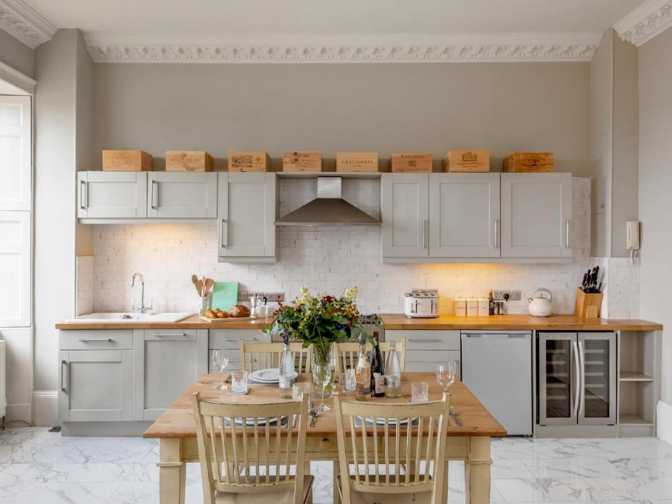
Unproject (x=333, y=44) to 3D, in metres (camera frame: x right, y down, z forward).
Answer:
(-0.03, -1.93, 4.51)

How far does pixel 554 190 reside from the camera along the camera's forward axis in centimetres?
434

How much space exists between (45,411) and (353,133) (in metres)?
3.77

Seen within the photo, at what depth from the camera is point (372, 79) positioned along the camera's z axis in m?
4.67

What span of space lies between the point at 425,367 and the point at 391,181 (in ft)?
5.37

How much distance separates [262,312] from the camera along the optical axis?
4.43 m

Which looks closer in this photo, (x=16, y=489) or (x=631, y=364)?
(x=16, y=489)

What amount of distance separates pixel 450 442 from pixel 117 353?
299 cm

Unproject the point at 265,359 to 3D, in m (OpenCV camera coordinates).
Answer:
(-0.45, 0.70, 3.12)

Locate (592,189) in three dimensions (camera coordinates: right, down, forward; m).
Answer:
(2.42, -0.59, 4.60)

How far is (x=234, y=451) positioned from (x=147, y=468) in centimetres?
198

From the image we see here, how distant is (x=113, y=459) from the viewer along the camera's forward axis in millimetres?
3585

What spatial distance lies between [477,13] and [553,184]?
1611 mm

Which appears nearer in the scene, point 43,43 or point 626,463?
point 626,463

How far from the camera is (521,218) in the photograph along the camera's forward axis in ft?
14.3

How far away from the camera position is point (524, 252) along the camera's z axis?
434 cm

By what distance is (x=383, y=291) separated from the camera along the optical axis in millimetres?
4684

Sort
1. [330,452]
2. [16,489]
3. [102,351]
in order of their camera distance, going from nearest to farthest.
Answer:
[330,452] < [16,489] < [102,351]

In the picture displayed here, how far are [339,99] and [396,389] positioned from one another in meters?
3.08

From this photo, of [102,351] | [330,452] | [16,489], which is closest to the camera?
[330,452]

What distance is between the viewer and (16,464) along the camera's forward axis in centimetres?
347

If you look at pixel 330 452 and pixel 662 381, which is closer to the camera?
pixel 330 452

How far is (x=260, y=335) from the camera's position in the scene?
4.08 meters
